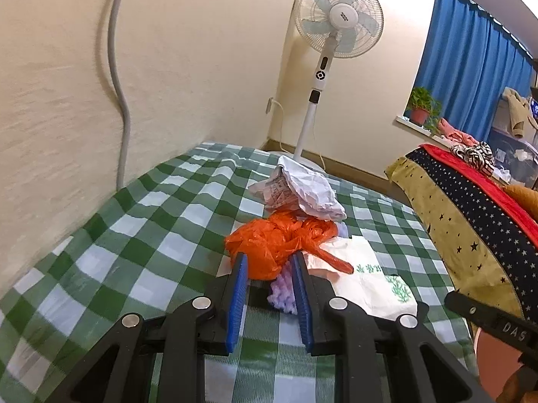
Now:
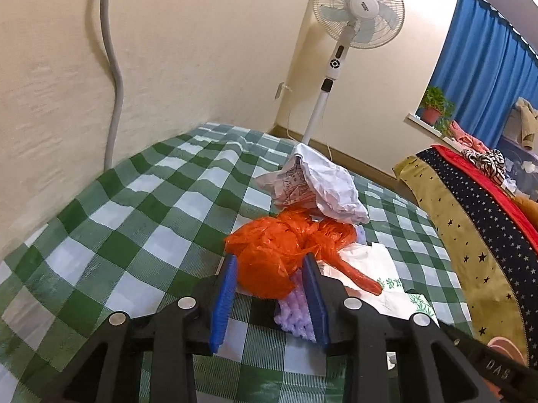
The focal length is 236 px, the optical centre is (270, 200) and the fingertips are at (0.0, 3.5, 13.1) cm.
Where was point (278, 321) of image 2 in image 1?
[270, 299]
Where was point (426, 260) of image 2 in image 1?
[410, 251]
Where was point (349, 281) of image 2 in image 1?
[327, 264]
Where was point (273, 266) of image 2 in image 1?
[262, 253]
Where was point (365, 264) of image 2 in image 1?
[345, 253]
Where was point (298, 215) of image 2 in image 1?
[284, 216]
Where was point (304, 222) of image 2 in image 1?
[289, 221]
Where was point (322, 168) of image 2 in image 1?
[301, 175]
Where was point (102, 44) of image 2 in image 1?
[111, 81]
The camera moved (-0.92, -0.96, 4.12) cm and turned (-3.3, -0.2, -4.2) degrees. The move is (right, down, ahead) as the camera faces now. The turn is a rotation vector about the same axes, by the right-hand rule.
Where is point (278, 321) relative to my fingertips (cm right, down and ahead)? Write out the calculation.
Match in image 1: (270, 299)
Lens distortion: too large to triangulate
Depth by eye ≈ 13.4 cm
Right of the camera ≈ 0.5 cm
Down from the camera ≈ 7.6 cm
From the fingertips = (right, down, depth) - fingertips = (0.5, 7.6, 13.4) - (0.0, 3.5, 13.1) = (0.5, 4.1, 0.3) cm
Between the fingers? no
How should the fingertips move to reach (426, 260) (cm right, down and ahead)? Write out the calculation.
Match in image 1: (410, 251)
Lens distortion: too large to triangulate
Depth by eye ≈ 27.1 cm
Right of the camera ≈ 22.0 cm
Down from the camera ≈ 8.5 cm
From the fingertips = (right, down, depth) - fingertips = (22.0, 8.5, 27.1) - (0.0, 3.5, 13.1) = (22.0, 5.0, 14.0) cm
Between the fingers? no
